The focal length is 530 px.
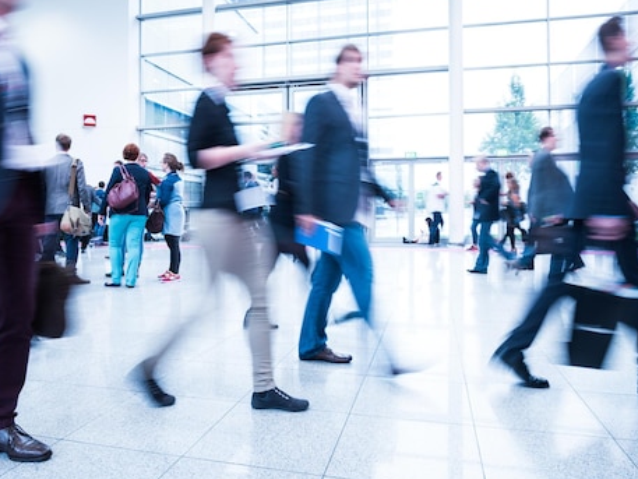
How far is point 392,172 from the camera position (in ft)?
46.6

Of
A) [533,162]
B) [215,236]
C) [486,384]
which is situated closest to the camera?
[215,236]

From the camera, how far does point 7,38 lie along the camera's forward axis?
5.45 ft

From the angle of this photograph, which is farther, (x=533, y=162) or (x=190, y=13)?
(x=190, y=13)

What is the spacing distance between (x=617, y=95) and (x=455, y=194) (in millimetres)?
11174

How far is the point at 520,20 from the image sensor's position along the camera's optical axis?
1288cm

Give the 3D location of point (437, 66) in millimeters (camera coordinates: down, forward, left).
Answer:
(-4289, 13289, -2940)

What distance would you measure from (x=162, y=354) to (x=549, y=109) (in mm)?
12624

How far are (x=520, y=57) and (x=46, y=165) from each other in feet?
43.2

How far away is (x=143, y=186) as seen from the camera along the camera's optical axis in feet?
19.0

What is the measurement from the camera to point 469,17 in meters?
13.2

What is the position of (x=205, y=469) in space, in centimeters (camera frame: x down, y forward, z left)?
(77, 177, 38)

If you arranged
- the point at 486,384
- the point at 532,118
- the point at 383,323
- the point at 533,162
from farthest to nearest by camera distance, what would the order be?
the point at 532,118, the point at 533,162, the point at 383,323, the point at 486,384

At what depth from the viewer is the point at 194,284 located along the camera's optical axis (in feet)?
21.4

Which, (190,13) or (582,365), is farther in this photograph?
(190,13)

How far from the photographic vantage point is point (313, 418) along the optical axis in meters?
2.25

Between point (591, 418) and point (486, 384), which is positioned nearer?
point (591, 418)

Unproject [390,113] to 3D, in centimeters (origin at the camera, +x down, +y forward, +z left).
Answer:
(-320, 1365, -181)

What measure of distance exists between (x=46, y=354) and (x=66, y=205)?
212 cm

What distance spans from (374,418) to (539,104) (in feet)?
40.5

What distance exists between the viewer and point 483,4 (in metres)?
13.2

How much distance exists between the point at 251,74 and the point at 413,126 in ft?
15.3

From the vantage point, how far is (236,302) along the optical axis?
17.0 ft
